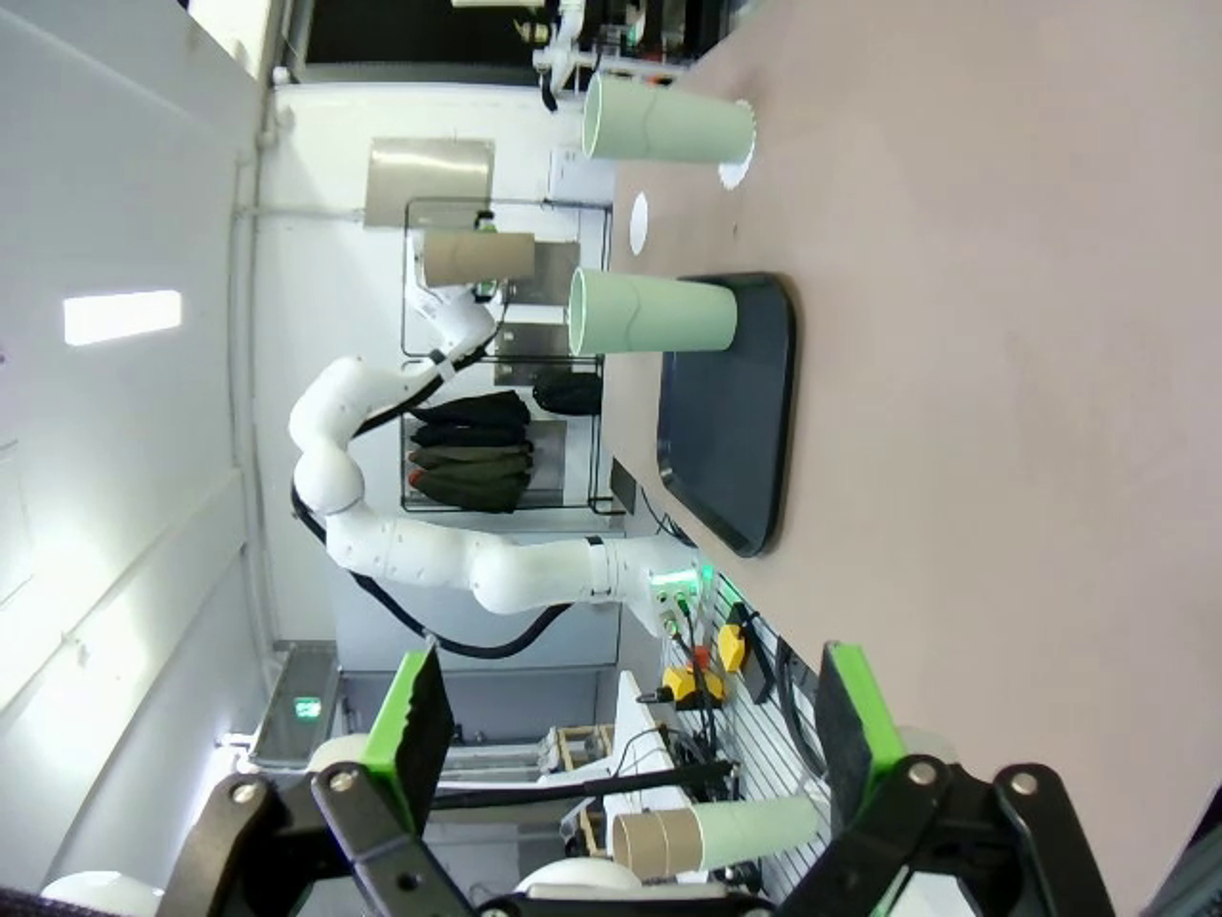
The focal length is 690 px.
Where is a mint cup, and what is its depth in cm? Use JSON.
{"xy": [621, 314], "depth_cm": 63.4}
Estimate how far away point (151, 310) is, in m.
2.540
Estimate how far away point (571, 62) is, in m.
2.823
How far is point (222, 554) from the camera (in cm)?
357.1
